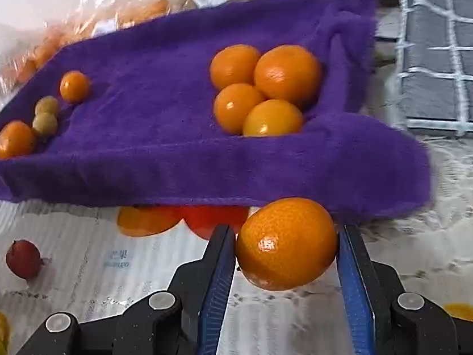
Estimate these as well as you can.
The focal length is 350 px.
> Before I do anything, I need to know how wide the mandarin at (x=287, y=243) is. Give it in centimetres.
3.5 cm
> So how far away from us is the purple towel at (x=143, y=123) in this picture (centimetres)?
25.1 cm
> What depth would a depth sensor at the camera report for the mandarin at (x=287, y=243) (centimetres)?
10.7 cm
